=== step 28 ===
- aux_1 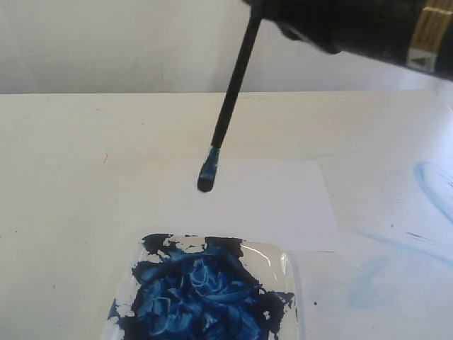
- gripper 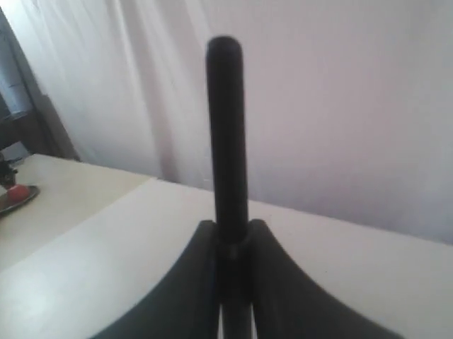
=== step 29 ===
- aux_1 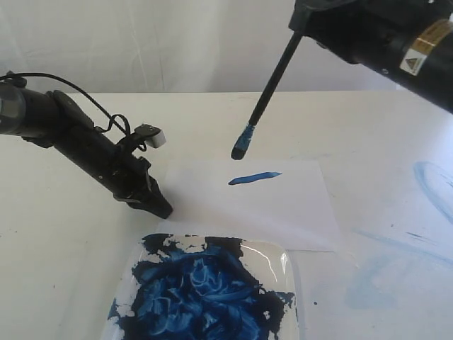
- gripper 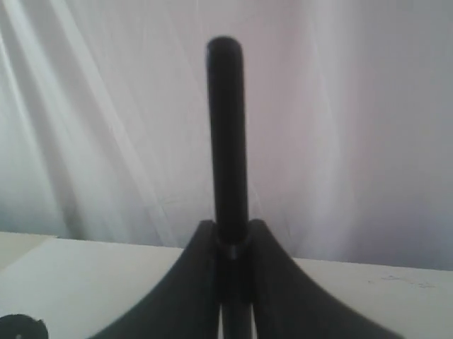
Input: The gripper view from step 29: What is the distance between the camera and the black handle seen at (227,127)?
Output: 3.5 in
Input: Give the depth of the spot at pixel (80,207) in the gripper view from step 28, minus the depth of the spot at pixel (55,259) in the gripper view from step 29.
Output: 11.1 in
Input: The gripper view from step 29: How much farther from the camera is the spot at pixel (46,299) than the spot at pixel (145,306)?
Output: 29.0 in
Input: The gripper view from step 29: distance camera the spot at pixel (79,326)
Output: 26.5 in
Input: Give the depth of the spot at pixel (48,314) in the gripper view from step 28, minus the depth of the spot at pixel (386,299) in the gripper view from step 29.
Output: 10.0 in
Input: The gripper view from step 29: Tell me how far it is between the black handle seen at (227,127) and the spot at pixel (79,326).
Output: 28.8 in
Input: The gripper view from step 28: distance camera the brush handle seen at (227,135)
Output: 3.5 in
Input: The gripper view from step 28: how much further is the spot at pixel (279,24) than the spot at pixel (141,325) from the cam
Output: 27.4 in
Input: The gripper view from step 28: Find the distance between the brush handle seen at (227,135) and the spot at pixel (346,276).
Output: 23.3 in
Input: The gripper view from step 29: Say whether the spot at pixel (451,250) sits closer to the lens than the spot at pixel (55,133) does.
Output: yep
